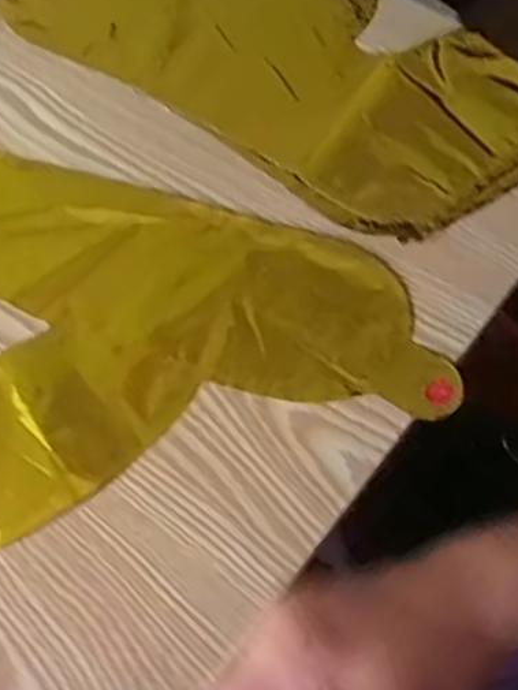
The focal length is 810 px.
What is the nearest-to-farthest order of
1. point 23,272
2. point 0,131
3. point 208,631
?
point 208,631, point 23,272, point 0,131

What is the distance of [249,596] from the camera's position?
14.75 inches

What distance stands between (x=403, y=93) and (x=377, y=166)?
61 millimetres

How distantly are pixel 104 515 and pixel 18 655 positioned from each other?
0.070 m

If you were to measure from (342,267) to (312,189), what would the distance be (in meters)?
0.062

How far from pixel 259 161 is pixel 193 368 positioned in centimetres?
15.1

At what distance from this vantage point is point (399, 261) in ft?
1.531

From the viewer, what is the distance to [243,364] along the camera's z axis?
43.7cm

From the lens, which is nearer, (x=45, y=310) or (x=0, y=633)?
(x=0, y=633)

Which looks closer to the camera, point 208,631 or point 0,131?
point 208,631

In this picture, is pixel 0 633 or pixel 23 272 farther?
pixel 23 272

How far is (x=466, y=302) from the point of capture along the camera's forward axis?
455 mm

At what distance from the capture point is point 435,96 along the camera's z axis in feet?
1.716

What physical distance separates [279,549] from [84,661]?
0.324ft

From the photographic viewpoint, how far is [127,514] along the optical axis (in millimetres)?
398

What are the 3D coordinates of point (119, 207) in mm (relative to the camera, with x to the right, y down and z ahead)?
(-82, -82, 488)

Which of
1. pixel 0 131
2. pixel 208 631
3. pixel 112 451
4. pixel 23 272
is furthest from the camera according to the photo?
pixel 0 131

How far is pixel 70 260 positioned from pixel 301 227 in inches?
5.30

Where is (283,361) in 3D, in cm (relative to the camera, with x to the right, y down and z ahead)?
(1.4, 0.9, 43.7)

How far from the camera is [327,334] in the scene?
17.53 inches

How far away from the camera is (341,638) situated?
276 mm

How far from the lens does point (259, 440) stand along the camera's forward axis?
0.416 m

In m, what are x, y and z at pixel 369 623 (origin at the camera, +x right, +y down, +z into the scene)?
(0.039, 0.097, 0.281)
